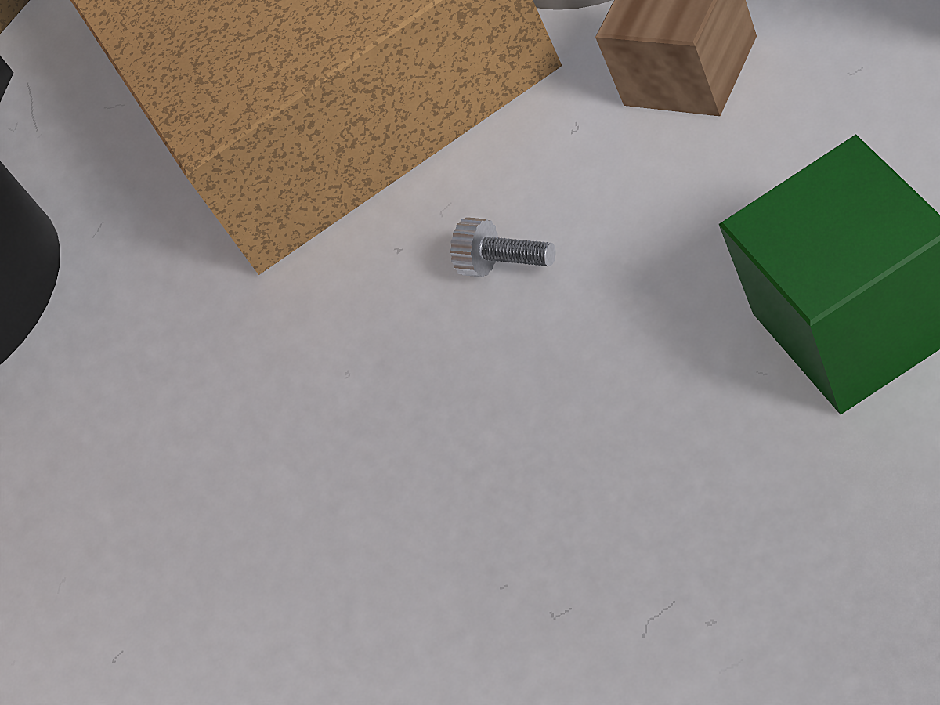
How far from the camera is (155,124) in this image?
0.446 meters

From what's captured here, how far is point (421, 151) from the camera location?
46.3cm

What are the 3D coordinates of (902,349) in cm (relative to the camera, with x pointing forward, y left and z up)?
(37.2, -9.2, 0.1)

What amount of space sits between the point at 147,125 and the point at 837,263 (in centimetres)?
23.7

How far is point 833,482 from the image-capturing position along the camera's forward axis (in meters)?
0.370

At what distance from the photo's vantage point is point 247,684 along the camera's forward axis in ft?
1.290

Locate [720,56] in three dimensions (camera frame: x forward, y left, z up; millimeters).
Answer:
(432, -62, 73)

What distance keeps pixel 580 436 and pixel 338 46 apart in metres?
0.118

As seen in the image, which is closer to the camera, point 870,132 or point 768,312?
point 768,312

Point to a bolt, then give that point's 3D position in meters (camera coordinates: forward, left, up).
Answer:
[489,248], at (0.428, -0.005, 0.025)

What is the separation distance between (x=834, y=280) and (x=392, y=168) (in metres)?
0.146

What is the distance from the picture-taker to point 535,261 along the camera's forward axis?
423 mm

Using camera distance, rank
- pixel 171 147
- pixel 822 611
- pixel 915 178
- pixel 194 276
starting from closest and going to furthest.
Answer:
pixel 822 611 → pixel 915 178 → pixel 171 147 → pixel 194 276

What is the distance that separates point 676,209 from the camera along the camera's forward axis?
1.402 ft

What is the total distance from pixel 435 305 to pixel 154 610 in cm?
10.1

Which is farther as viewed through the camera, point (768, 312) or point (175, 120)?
point (175, 120)

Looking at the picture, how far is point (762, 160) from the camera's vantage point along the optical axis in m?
0.427

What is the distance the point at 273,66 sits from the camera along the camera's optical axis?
442mm
